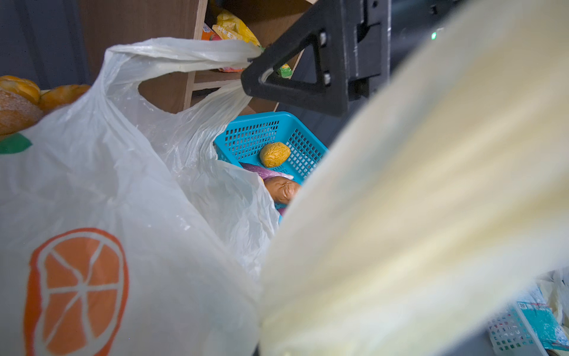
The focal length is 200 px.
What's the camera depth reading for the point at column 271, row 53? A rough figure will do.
Roughly 0.13m
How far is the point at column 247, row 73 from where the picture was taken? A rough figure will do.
Roughly 0.14m
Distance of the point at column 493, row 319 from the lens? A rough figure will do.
Roughly 0.51m
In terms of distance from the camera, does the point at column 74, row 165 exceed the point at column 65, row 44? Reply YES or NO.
NO
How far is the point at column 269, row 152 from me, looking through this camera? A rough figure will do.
Roughly 0.49m
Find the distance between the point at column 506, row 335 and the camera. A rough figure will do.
Roughly 0.48m
